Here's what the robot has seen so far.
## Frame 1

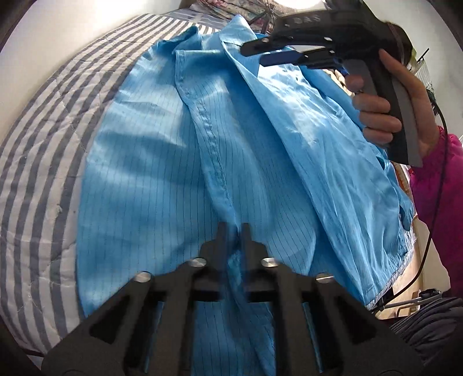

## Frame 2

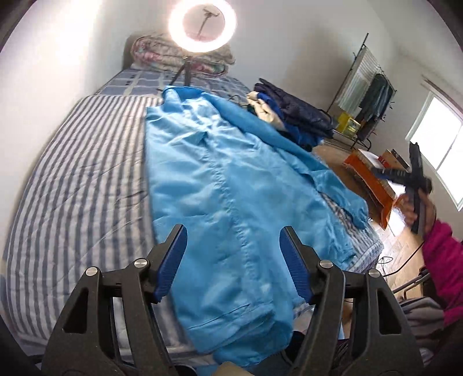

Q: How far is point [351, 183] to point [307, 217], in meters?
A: approx. 1.64 meters
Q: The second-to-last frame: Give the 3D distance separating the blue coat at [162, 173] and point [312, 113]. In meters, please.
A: approx. 0.29 meters
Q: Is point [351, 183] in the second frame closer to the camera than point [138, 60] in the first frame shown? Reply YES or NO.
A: NO
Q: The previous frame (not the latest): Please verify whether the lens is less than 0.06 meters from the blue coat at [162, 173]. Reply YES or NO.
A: NO
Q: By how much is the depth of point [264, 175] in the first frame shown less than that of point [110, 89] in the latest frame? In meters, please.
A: 0.42 meters
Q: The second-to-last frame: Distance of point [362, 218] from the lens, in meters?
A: approx. 0.22 meters
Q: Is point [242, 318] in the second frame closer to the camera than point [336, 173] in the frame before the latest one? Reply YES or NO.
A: YES
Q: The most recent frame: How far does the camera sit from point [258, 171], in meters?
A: approx. 0.45 meters
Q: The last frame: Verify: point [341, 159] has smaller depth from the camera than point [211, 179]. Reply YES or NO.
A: NO
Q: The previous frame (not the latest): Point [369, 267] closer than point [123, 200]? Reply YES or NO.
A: NO
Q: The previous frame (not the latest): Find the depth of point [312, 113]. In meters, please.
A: approx. 0.29 meters
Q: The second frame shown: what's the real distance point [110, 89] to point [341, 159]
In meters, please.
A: approx. 2.44 meters
